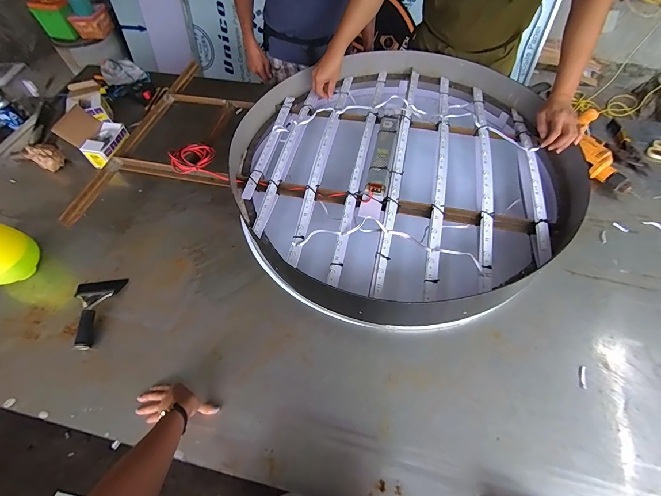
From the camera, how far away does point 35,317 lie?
2.667 ft

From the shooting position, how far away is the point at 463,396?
675 millimetres

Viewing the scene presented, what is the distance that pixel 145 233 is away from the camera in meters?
0.94

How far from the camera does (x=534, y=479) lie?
60.9 centimetres

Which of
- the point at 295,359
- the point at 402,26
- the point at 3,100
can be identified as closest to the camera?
the point at 295,359

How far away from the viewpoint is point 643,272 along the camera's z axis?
2.716 ft

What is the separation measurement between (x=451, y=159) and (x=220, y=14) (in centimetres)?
171.3

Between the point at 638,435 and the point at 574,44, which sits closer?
the point at 638,435

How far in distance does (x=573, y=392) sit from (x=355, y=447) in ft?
1.53

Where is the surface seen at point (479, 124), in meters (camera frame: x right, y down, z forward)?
(0.437, -0.364, 0.959)

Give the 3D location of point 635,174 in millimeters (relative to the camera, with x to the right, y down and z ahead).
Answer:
(934, -226, 999)

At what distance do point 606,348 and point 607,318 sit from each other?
0.277 ft

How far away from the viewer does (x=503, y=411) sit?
26.03 inches

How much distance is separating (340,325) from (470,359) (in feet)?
0.94

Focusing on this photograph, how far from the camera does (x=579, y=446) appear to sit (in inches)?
24.85

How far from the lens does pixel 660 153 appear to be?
3.406 feet

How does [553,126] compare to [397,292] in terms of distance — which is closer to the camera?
[397,292]

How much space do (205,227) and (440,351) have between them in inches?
27.45

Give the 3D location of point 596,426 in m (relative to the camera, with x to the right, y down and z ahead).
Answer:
(0.525, 0.353, 0.646)

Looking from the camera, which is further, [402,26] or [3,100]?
[402,26]

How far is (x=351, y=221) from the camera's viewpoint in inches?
31.84

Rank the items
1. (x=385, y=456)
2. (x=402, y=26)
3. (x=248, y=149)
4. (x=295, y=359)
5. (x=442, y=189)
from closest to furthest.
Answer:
1. (x=385, y=456)
2. (x=295, y=359)
3. (x=442, y=189)
4. (x=248, y=149)
5. (x=402, y=26)

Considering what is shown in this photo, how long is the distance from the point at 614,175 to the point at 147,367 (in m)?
1.33
